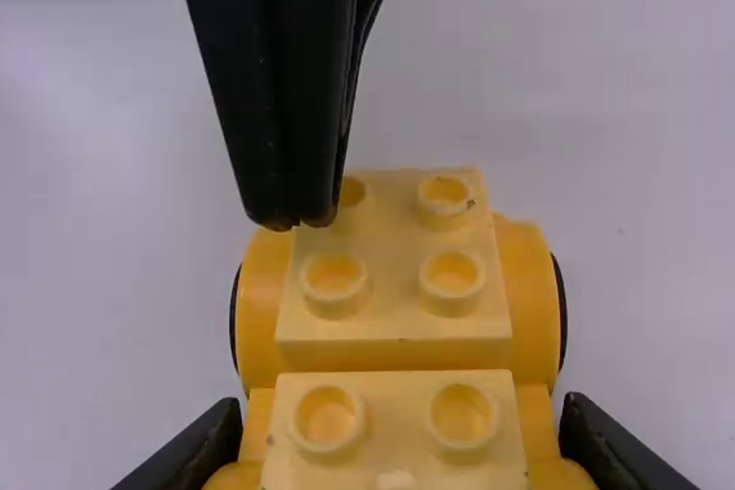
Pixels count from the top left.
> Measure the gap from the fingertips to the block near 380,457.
33 millimetres
